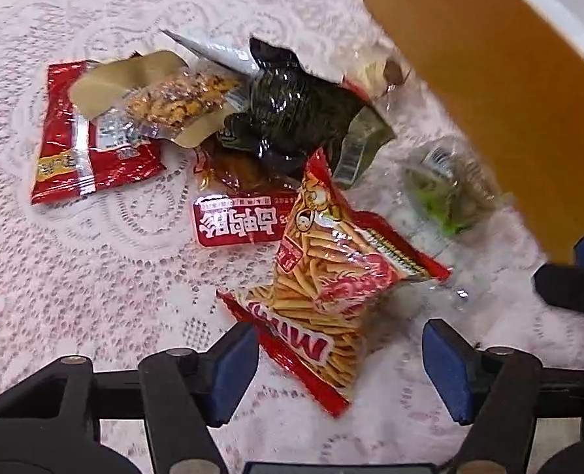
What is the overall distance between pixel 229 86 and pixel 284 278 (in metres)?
0.129

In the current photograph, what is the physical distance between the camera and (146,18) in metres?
0.364

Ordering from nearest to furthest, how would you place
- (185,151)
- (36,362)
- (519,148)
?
(36,362) → (519,148) → (185,151)

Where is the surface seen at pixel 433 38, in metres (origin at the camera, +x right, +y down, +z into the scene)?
(0.096, -0.136, 0.305)

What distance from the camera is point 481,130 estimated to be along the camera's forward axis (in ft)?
0.941

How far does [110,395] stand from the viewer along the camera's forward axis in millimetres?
91

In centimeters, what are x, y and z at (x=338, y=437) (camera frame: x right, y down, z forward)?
(2.1, 9.5, 21.6)

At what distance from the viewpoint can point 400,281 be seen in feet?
0.645

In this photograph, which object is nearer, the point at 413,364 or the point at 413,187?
the point at 413,364

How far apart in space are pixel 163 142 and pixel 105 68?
0.209 feet

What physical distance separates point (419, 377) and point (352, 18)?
280 millimetres

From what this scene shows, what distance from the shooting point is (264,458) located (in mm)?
211

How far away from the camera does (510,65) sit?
0.245 metres

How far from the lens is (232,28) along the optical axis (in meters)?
0.356

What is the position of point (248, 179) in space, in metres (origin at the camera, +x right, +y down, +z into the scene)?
(-0.024, -0.031, 0.265)

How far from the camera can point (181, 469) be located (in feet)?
0.210

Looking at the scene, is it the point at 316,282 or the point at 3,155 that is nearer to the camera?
the point at 316,282

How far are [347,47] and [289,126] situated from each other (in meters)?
0.140

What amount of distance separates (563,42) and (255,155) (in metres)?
0.176

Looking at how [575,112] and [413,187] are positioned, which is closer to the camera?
[575,112]

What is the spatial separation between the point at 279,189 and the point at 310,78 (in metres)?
0.068

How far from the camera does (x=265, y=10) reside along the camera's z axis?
36.8cm

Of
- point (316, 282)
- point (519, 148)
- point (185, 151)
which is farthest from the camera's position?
point (185, 151)
